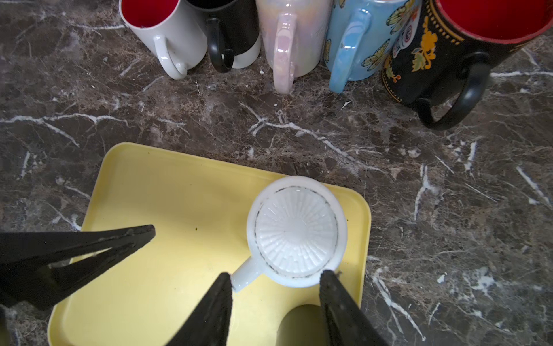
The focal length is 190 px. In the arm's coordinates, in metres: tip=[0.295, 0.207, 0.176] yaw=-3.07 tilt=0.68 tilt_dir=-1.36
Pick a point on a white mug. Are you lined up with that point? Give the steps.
White mug: pixel (296, 231)
Where the gripper would land if it went straight down: (283, 252)
Error right in the image: about 0.012 m
Error up in the image: about 0.016 m
Image right, in the arm's axes = (cos(yaw), sin(yaw)) = (cos(-3.07), sin(-3.07)) = (-0.997, -0.072)
Image up, in the arm's axes = (-sin(yaw), cos(yaw)) = (0.072, -0.997)
Move = error right * image right + error up * image up = 0.012 * (-0.997, -0.072) + 0.016 * (0.072, -0.997) = (-0.011, -0.017) m
Goal = tip + move = (0.295, 0.207) + (-0.011, -0.017) = (0.284, 0.190) m
Length of the move = sqrt((-0.011)^2 + (-0.017)^2) = 0.02025 m
Lined up (within 0.02 m)? 0.02025 >= 0.02, so no
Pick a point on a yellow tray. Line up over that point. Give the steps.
Yellow tray: pixel (191, 195)
Where the gripper would land if it went straight down: (283, 252)
Error right in the image: about -0.136 m
Error up in the image: about 0.056 m
Image right, in the arm's axes = (cos(yaw), sin(yaw)) = (cos(-3.07), sin(-3.07)) = (-0.997, -0.072)
Image up, in the arm's axes = (-sin(yaw), cos(yaw)) = (0.072, -0.997)
Move = error right * image right + error up * image up = -0.136 * (-0.997, -0.072) + 0.056 * (0.072, -0.997) = (0.140, -0.046) m
Goal = tip + move = (0.295, 0.207) + (0.140, -0.046) = (0.435, 0.161) m
Length of the move = sqrt(0.140^2 + (-0.046)^2) = 0.147 m
Lined up already (within 0.02 m)? 0.147 >= 0.02, so no
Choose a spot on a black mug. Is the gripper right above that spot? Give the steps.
Black mug: pixel (227, 19)
Where the gripper would land if it went straight down: (283, 252)
Error right in the image: about -0.060 m
Error up in the image: about 0.231 m
Image right, in the arm's axes = (cos(yaw), sin(yaw)) = (cos(-3.07), sin(-3.07)) = (-0.997, -0.072)
Image up, in the arm's axes = (-sin(yaw), cos(yaw)) = (0.072, -0.997)
Move = error right * image right + error up * image up = -0.060 * (-0.997, -0.072) + 0.231 * (0.072, -0.997) = (0.076, -0.226) m
Goal = tip + move = (0.295, 0.207) + (0.076, -0.226) = (0.371, -0.019) m
Length of the move = sqrt(0.076^2 + (-0.226)^2) = 0.238 m
Lined up (within 0.02 m)? 0.238 >= 0.02, so no
